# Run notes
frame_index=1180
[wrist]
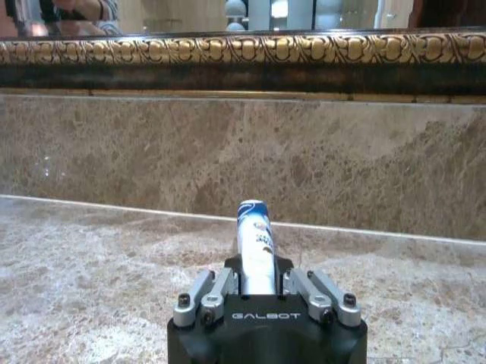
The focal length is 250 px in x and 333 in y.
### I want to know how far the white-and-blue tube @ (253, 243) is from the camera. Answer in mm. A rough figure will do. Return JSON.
{"answer_mm": 218}

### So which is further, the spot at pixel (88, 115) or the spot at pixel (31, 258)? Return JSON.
{"answer": "spot at pixel (88, 115)"}

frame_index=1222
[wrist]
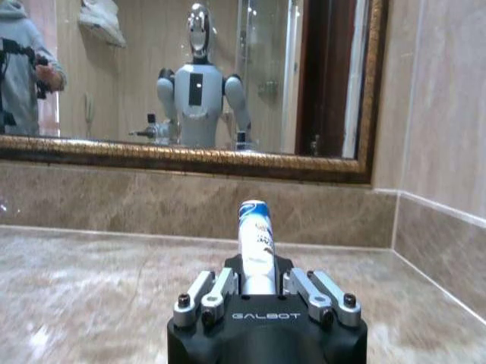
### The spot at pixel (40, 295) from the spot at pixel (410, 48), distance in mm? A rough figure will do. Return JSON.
{"answer_mm": 887}

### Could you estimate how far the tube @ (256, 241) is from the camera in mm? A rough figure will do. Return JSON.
{"answer_mm": 219}

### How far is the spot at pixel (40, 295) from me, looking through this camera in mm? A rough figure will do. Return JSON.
{"answer_mm": 404}

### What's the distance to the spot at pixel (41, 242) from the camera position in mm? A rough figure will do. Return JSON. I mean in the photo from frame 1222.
{"answer_mm": 576}

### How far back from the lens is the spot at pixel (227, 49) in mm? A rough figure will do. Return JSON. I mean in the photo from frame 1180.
{"answer_mm": 292}

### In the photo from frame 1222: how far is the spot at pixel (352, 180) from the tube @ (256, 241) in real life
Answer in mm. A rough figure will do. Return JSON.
{"answer_mm": 509}

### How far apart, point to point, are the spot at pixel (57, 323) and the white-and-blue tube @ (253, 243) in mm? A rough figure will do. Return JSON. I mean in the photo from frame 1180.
{"answer_mm": 163}

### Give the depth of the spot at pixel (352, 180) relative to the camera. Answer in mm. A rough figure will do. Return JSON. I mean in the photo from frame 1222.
{"answer_mm": 647}

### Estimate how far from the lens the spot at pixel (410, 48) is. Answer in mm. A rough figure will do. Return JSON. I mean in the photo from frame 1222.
{"answer_mm": 629}

